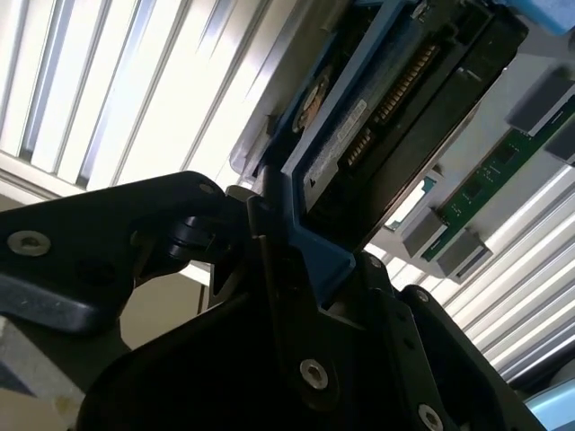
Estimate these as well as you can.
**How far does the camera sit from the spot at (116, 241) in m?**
0.076 m.

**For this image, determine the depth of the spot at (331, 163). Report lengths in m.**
0.125 m.

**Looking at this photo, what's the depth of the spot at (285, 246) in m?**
0.097 m.

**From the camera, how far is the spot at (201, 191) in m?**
0.106 m.

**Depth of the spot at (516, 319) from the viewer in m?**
0.335 m.

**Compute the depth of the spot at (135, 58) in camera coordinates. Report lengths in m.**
0.220 m.

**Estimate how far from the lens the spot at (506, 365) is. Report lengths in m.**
0.368 m.

